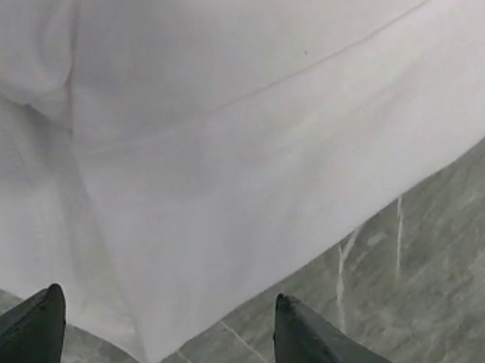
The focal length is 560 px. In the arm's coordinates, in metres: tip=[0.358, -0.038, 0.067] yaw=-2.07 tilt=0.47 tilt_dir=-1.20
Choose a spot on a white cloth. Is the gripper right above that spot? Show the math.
White cloth: at (283, 56)
Spot straight below the gripper: (124, 209)
Gap right in the picture ≈ 0.052 m
Gap up in the picture ≈ 0.051 m
Picture right, in the arm's axes = (cos(yaw), sin(yaw)) = (cos(-2.07), sin(-2.07)) = (-0.479, -0.878)
Picture up, in the arm's axes = (-sin(yaw), cos(yaw)) = (0.878, -0.479)
Move = gap right × picture right + gap up × picture up = 0.052 × (-0.479, -0.878) + 0.051 × (0.878, -0.479) = (0.020, -0.070) m
Target = tip + move = (0.358, -0.038) + (0.020, -0.070) = (0.378, -0.108) m
Distance to move = √(0.020² + (-0.070)²) = 0.073 m
Lined up (within 0.02 m)? 0.073 ≥ 0.02, so no
